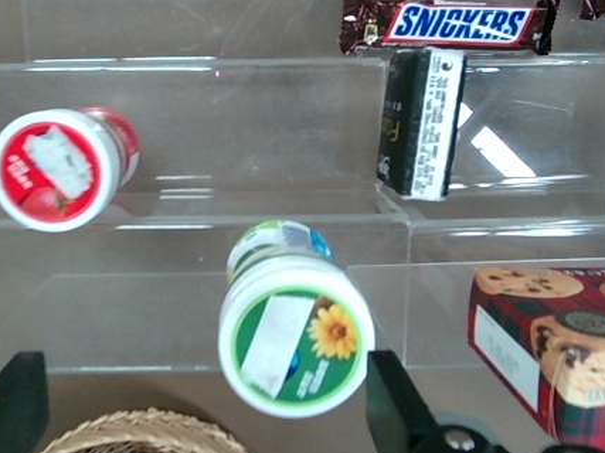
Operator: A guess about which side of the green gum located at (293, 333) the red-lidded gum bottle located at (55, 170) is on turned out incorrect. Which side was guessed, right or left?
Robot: right
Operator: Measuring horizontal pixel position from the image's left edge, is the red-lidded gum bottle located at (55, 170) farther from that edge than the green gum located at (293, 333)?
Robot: no
